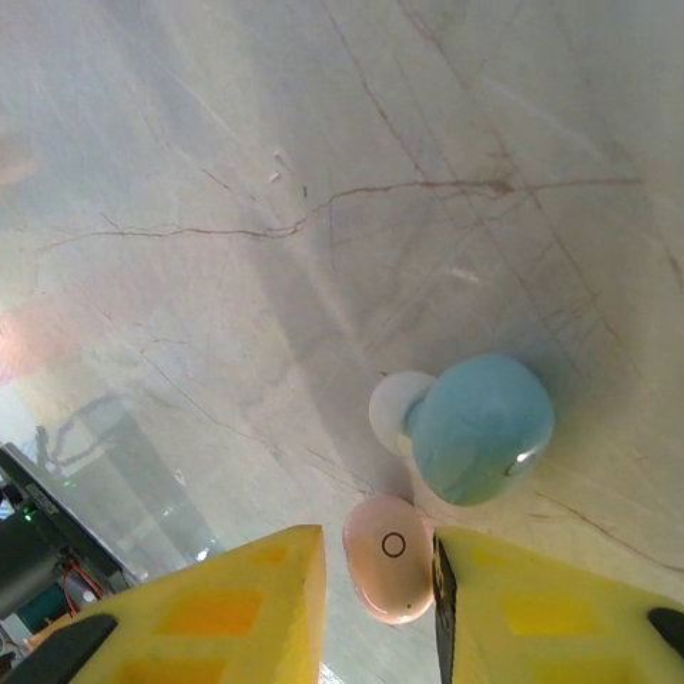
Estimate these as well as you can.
If only the right half of the picture were blacked out, would the teal earbud located at (478, 429) be mostly blacked out too? Answer: Yes.
If the hand sits mid-frame, which side of it, left or right, has more room to spare because of the teal earbud located at (478, 429)? Answer: Left.
